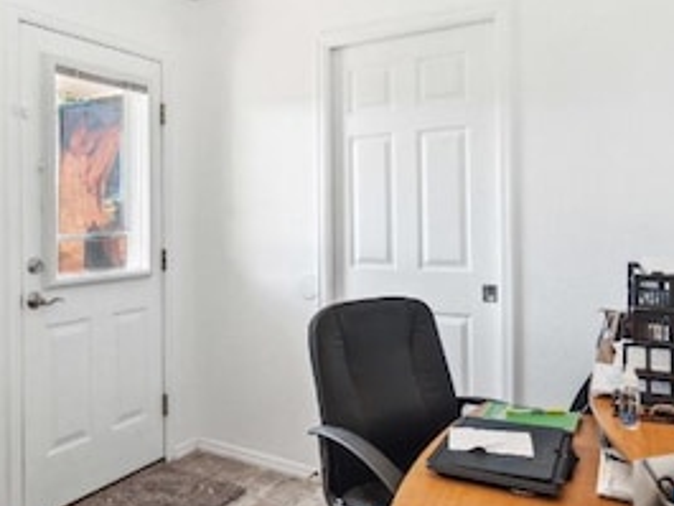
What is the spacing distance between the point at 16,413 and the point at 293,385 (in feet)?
4.31

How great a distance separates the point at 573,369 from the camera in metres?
2.58

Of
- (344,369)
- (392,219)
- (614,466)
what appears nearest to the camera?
(614,466)

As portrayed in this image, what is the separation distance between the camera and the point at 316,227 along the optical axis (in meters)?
3.02

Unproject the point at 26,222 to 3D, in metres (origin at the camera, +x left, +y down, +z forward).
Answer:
(1.34, -0.14, 2.43)

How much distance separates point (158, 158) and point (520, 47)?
1.80 meters

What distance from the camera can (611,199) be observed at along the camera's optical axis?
249 centimetres

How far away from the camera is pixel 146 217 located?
305 cm

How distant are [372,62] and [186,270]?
149 centimetres

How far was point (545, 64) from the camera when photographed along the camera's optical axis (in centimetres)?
256

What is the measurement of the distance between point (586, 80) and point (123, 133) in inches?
82.1

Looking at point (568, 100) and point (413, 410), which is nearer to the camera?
point (413, 410)

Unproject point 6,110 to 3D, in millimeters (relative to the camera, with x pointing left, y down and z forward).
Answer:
(1379, -593, 2324)

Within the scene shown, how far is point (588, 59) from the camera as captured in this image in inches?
98.3

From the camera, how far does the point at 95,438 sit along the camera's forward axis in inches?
110

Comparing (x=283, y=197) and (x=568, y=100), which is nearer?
(x=568, y=100)

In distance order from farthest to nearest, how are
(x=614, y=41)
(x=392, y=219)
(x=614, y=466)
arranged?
(x=392, y=219) → (x=614, y=41) → (x=614, y=466)

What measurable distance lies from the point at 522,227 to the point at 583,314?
41cm

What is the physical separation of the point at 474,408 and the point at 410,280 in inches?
35.7

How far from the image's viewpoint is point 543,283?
260 cm

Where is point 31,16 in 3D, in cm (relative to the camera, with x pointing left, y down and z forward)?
(132, -101, 240)

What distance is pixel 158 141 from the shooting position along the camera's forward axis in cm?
308

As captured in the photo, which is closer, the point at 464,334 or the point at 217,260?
the point at 464,334
